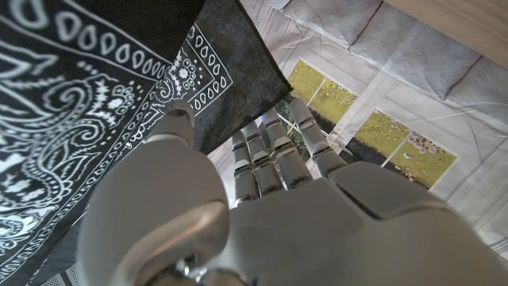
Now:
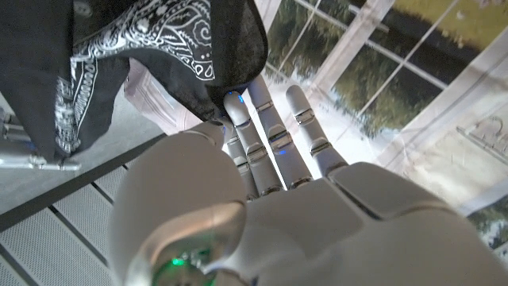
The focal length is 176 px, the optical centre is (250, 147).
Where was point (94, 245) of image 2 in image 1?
out of view
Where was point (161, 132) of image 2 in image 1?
hidden
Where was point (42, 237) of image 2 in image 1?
out of view
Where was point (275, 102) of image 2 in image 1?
hidden
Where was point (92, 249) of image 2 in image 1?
out of view
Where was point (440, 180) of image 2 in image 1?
out of view
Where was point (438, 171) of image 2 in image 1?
out of view
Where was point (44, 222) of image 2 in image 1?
out of view
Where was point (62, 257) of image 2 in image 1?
out of view
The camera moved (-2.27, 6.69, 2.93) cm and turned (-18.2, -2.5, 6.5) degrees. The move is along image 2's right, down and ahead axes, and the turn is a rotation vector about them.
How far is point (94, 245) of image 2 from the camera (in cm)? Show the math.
In image 1: out of view, so can't triangulate
Estimated depth ≈ 93.4 cm
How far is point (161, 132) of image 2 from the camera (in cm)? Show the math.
In image 1: hidden, so can't triangulate
Estimated depth ≈ 156.9 cm
